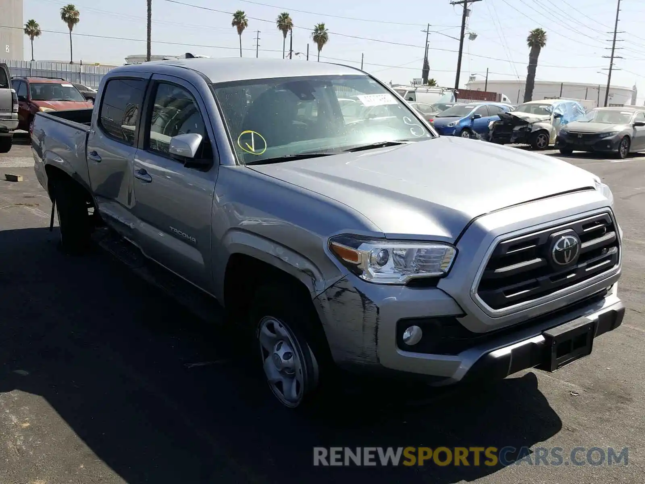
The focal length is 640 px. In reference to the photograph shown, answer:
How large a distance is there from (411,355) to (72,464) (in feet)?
5.73

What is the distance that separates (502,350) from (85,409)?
2330 mm

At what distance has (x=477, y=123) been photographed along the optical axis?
21516 millimetres

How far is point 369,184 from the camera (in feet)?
10.8

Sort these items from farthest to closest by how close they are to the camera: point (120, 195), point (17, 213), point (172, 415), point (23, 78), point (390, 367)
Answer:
point (23, 78) → point (17, 213) → point (120, 195) → point (172, 415) → point (390, 367)

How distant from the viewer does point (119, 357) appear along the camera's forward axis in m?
4.36

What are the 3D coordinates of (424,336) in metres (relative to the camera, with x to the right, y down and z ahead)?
(0.46, 0.42, 2.86)

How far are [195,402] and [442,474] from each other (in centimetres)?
150

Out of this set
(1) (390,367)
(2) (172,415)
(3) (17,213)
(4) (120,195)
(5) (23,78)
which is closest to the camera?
(1) (390,367)

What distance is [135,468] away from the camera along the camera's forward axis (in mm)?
3098

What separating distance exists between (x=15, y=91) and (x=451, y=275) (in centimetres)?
1685

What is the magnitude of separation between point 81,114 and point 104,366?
4.03m

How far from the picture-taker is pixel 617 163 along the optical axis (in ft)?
56.7

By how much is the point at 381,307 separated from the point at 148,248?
2522mm

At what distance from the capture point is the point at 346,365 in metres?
2.99

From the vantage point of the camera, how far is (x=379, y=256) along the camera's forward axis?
9.30 feet

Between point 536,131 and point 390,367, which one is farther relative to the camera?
point 536,131

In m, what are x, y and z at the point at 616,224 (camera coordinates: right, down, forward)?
(1.60, -0.09, 3.49)

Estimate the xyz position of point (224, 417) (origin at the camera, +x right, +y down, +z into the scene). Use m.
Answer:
(-0.55, 0.98, 3.58)

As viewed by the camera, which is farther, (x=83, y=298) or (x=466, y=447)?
(x=83, y=298)

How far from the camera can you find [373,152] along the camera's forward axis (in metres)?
4.04

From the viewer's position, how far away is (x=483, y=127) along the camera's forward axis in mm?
21531

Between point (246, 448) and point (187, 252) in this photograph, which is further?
point (187, 252)
